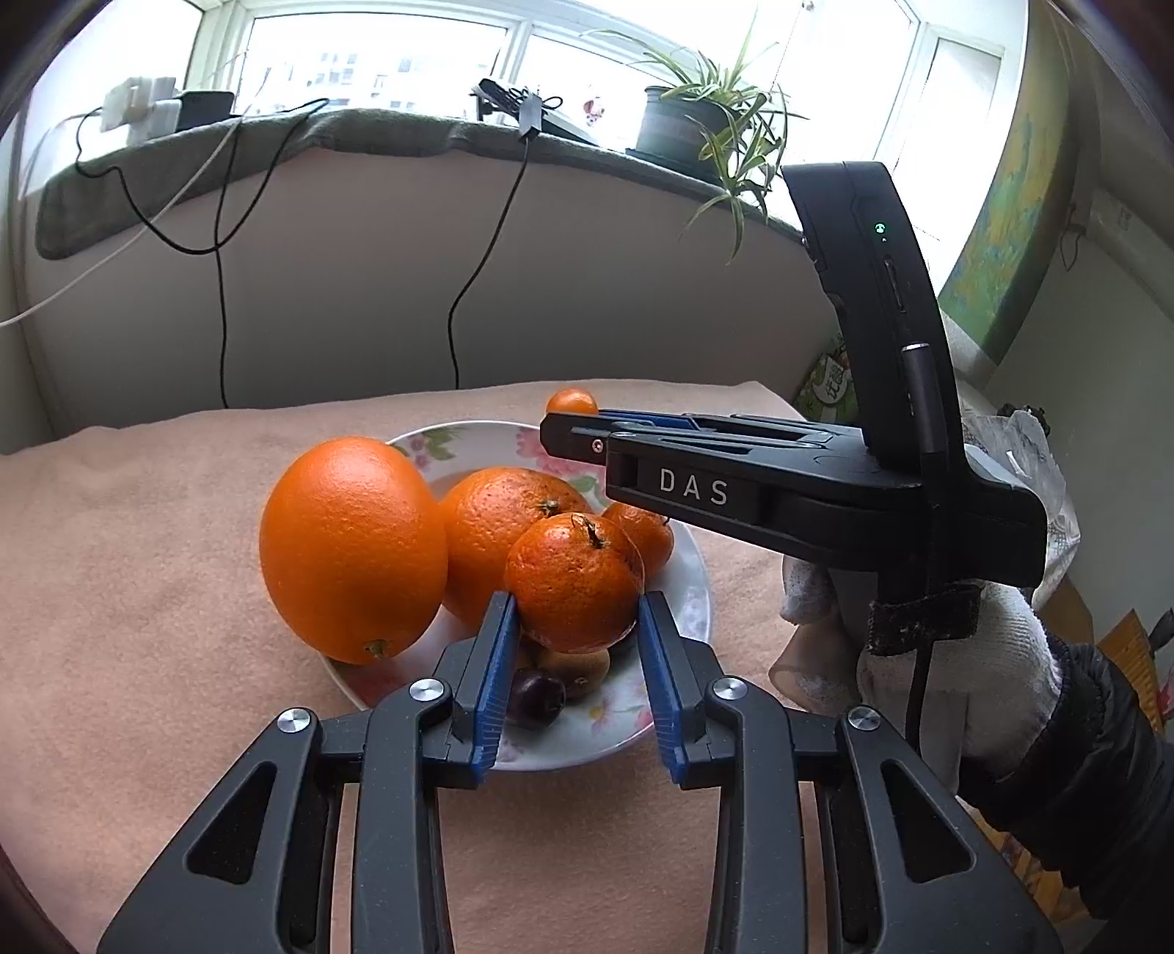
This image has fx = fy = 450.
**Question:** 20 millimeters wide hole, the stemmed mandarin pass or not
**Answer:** No

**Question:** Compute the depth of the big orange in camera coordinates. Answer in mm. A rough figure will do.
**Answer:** 111 millimeters

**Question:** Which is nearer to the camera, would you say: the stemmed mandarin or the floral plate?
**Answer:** The stemmed mandarin

